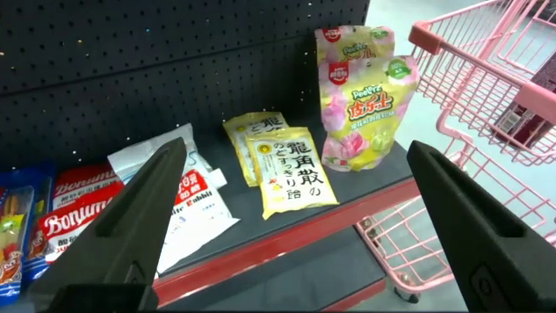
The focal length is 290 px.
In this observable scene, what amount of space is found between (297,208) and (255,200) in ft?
0.245

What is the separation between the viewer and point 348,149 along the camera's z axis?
51.6cm

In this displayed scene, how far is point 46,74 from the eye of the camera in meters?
0.443

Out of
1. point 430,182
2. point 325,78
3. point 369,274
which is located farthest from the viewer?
point 369,274

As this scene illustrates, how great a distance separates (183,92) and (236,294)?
0.542 metres

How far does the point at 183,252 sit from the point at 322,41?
452 mm

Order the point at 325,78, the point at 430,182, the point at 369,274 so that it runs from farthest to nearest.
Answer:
the point at 369,274 → the point at 325,78 → the point at 430,182

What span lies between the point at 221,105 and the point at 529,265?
1.912ft

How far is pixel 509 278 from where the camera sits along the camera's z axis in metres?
0.072

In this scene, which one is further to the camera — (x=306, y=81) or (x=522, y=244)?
(x=306, y=81)

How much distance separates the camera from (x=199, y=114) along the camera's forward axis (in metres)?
0.599

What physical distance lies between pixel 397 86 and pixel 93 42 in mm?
484

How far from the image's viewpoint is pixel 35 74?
1.436 ft

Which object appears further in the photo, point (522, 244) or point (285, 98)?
point (285, 98)

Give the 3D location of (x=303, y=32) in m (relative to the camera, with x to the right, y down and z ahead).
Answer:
(0.051, -0.245, 0.580)

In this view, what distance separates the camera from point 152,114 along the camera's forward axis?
0.557m

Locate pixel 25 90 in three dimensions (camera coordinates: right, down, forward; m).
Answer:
(-0.389, -0.102, 0.444)

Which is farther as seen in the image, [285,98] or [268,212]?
[285,98]

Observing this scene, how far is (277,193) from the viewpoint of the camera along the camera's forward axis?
1.592 ft

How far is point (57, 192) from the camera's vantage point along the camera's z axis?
0.498m

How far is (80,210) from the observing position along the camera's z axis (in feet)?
1.415

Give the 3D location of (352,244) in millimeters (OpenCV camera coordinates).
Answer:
(228, 270, 874)

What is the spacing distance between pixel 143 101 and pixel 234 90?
0.575 ft
